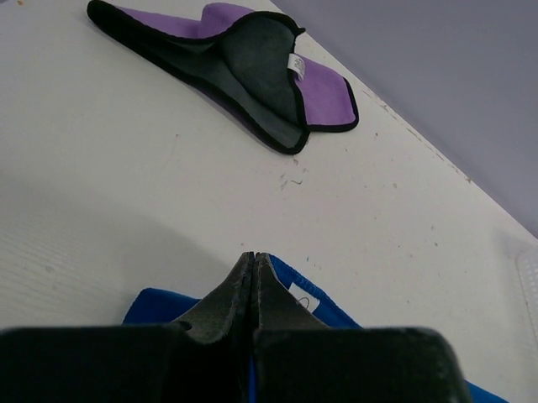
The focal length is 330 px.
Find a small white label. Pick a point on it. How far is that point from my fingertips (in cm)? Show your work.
Where the fingertips would meet: pixel (256, 258), depth ≈ 14.8 cm
Small white label: pixel (296, 63), depth ≈ 42.3 cm
Forward = object depth − fingertip depth = 42.3 − 14.8 = 27.5 cm
Right of the fingertips ≈ 3.7 cm
Down from the fingertips ≈ -20.7 cm
Total distance = √(forward² + right² + down²) = √(27.5² + 3.7² + (-20.7)²) = 34.6 cm
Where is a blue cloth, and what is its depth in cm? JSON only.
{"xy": [155, 306], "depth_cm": 24.4}
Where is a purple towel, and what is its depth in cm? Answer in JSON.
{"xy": [236, 54], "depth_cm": 36.9}
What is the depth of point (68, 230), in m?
0.24
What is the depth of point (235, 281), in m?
0.10
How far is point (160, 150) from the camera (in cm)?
30.5
